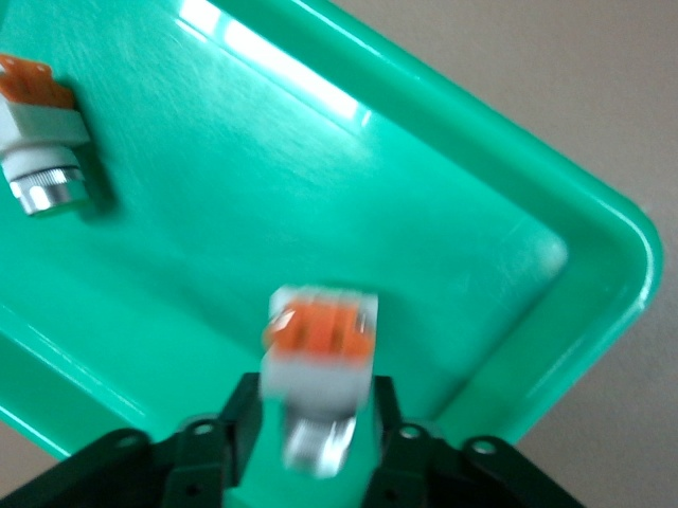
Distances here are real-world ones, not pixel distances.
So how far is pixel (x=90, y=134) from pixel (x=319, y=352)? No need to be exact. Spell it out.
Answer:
sixteen centimetres
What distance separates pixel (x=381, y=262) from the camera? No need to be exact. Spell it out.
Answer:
eighteen centimetres
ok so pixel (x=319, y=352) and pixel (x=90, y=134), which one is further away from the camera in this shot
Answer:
pixel (x=90, y=134)
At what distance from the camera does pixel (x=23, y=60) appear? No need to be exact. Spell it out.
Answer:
seventeen centimetres
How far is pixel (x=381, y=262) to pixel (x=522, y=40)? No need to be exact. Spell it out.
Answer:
ten centimetres
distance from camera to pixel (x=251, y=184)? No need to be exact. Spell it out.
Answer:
nineteen centimetres
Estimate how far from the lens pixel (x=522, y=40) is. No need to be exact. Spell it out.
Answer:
sixteen centimetres
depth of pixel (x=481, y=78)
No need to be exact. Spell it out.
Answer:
sixteen centimetres
